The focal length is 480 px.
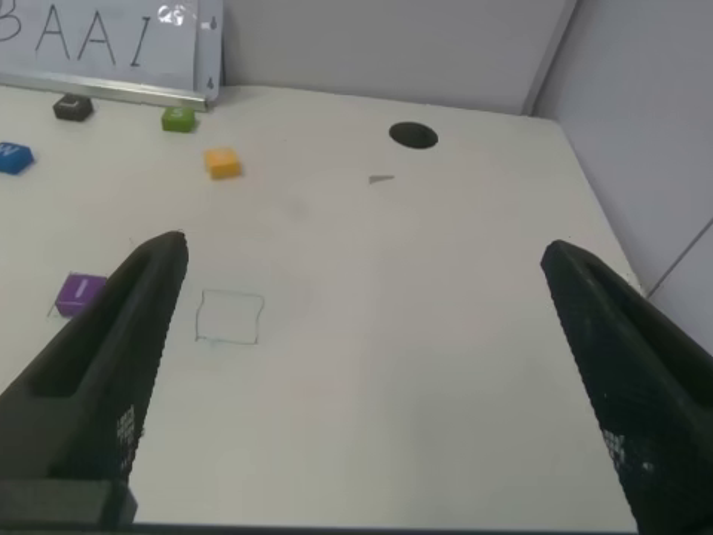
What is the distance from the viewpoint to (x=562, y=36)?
25.17 inches

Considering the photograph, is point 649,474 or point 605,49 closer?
point 649,474

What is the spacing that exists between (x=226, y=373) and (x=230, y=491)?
82 millimetres

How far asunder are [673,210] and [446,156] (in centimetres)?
23.1

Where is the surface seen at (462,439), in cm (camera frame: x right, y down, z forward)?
(7.1, 11.6, 32.9)

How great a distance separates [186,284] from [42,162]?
23.4 centimetres

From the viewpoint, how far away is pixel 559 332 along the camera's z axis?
40.6 centimetres

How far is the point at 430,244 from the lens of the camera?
0.461 meters

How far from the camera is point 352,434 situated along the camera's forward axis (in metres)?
0.320

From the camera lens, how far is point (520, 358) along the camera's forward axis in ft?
1.252

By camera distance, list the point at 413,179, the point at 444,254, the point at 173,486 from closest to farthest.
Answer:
1. the point at 173,486
2. the point at 444,254
3. the point at 413,179

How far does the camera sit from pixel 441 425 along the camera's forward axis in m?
0.334

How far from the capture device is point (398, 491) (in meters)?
0.299

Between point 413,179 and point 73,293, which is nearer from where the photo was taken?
point 73,293

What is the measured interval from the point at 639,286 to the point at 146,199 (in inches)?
18.64

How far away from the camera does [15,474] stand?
0.059 m

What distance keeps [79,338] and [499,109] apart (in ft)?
2.238

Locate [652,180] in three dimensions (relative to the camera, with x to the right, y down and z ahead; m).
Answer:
(0.287, -0.084, 0.483)

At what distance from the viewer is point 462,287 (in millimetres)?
428

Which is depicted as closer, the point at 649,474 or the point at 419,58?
the point at 649,474

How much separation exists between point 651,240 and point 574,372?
0.187 m

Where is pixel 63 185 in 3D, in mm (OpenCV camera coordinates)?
(-287, -81, 454)

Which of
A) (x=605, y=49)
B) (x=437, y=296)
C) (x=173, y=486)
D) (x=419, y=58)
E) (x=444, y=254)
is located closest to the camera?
(x=173, y=486)
